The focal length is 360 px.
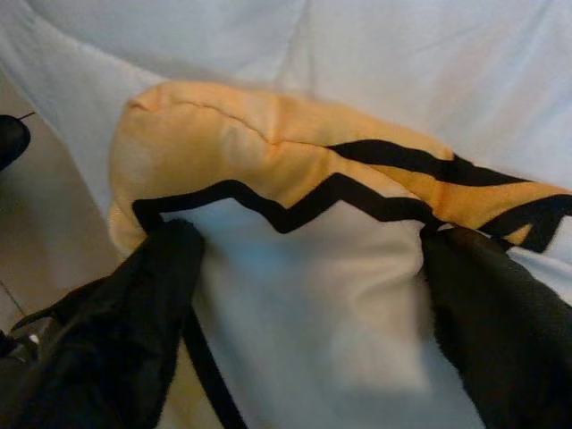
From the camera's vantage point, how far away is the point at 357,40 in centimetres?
8.7

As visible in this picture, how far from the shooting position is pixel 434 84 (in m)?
0.090

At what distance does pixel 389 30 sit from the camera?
0.086m

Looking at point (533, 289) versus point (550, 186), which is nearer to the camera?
point (533, 289)

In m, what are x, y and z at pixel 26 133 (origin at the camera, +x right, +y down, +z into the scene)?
(-0.399, -0.117, 0.551)

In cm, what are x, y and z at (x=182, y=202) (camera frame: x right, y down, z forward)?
(-2.6, -0.2, 9.2)

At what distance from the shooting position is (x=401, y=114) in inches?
3.61

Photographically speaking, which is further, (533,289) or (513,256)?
(513,256)

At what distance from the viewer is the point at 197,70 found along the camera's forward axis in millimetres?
83

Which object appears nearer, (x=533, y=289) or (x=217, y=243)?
(x=533, y=289)

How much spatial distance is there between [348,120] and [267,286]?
0.154 feet

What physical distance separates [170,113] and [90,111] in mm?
24

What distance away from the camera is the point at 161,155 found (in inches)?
3.38

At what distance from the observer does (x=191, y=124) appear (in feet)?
0.272

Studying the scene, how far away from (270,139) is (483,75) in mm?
58

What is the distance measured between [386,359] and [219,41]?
0.269 feet

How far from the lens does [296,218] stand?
0.294 ft

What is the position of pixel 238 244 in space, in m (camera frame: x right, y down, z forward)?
(-0.012, 0.009, 0.094)

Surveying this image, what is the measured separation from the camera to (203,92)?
3.25 inches

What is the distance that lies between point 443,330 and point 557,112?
0.065 meters

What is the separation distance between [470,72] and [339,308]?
6.8 cm
